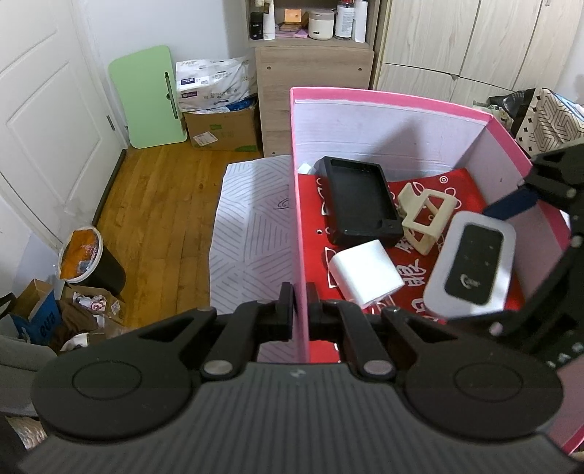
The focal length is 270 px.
Operator: What's the straight distance from the wooden floor at column 161, row 204 over to the black tray at column 360, row 199?
Robot: Close to 115.2 centimetres.
Operator: From the white block at column 365, row 272, how far is the green board at column 146, row 97?
Robot: About 146.1 centimetres, straight-line.
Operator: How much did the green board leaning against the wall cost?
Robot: The photo can't tell.
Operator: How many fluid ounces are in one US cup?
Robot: 8 fluid ounces
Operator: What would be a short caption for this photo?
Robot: Gripper over a pink-rimmed bin of objects
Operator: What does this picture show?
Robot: A black gripper is in front of a pink-rimmed white container holding a few objects on a red patterned cloth, in a room with a wooden floor, a white door and cabinets.
